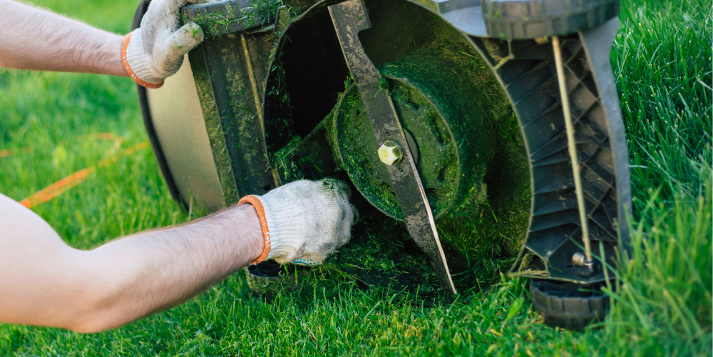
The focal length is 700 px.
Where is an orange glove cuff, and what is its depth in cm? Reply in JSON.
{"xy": [262, 223], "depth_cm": 91.8}
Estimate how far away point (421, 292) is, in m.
0.939
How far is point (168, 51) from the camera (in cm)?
98.4
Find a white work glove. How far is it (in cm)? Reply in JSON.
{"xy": [304, 220], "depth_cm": 92.7}
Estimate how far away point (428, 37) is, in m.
0.915
